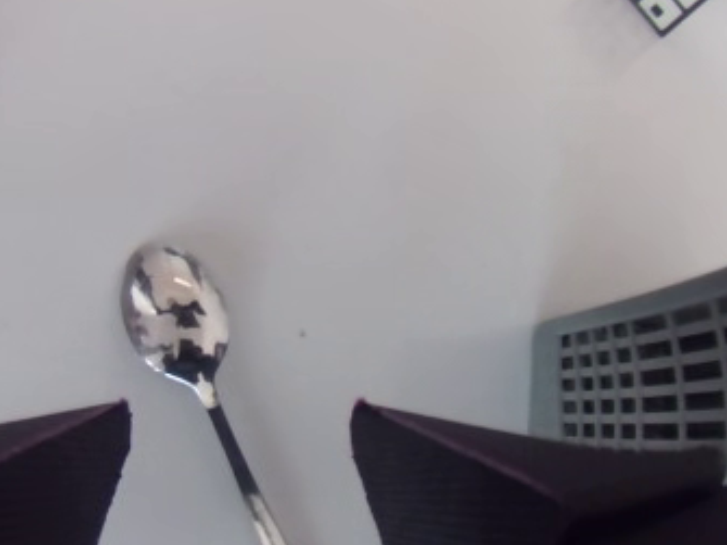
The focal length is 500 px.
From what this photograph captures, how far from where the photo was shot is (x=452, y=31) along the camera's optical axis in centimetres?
19.5

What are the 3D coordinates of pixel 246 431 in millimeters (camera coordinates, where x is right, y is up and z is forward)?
(-32, -45, 133)

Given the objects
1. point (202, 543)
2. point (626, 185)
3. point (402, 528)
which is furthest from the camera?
point (626, 185)

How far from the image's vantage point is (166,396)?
0.128 m

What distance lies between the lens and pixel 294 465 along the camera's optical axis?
0.135 meters

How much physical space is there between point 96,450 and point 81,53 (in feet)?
0.448

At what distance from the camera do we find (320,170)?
15.8 cm

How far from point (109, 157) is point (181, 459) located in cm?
9.5

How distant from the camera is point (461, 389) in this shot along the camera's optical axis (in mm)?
158

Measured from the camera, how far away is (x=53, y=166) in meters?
0.130

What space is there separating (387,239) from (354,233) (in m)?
0.011

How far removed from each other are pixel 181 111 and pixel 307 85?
45mm

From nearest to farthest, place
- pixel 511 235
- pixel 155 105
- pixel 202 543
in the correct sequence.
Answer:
1. pixel 202 543
2. pixel 155 105
3. pixel 511 235

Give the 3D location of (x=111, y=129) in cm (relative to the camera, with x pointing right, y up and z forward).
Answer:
(-7.9, 4.7, 13.9)

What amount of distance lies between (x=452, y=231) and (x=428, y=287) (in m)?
0.023

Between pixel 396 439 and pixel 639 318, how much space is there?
0.083 meters

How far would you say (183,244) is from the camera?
0.455 ft

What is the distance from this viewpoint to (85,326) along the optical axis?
12.4 cm

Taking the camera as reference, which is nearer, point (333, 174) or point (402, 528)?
point (402, 528)

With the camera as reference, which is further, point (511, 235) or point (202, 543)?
point (511, 235)

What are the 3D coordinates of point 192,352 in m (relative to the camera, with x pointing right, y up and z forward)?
(-0.047, -0.023, 0.130)

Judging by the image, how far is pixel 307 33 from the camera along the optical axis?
0.560 feet

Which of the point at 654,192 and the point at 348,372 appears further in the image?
the point at 654,192
